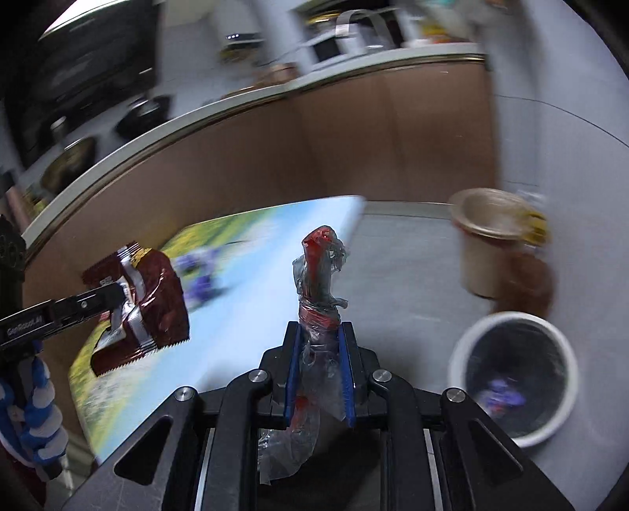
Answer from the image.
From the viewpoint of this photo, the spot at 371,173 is 109.8 centimetres away.
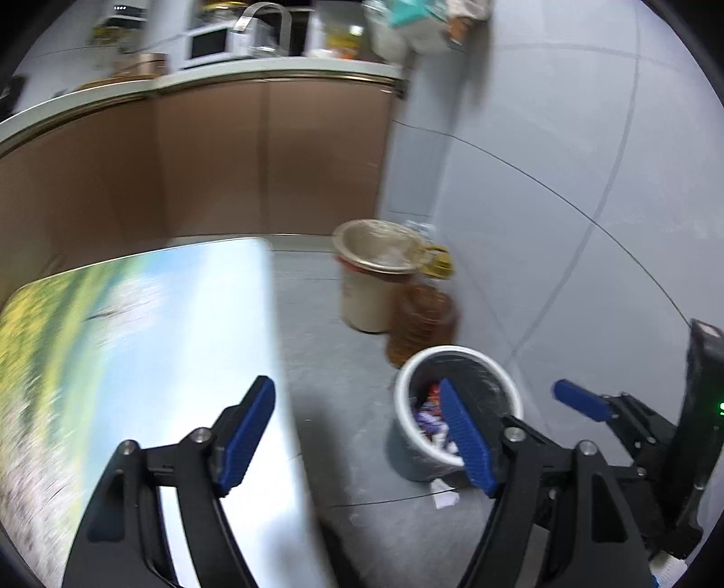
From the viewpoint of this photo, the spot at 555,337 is 37.7 centimetres away.
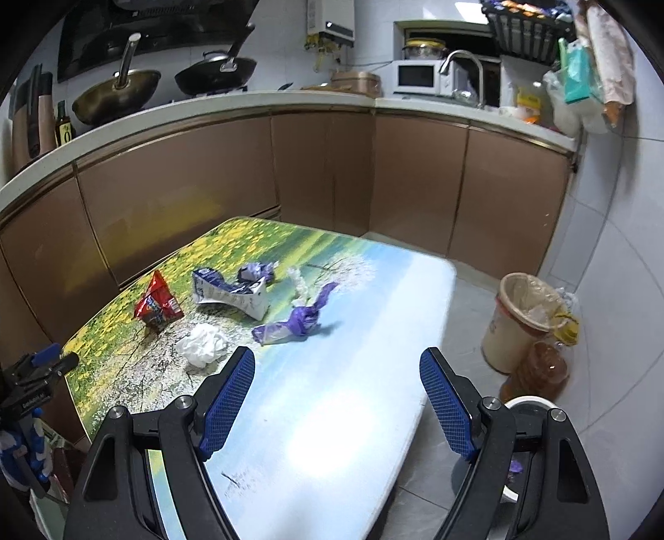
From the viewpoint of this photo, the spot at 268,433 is 22.3 centimetres away.
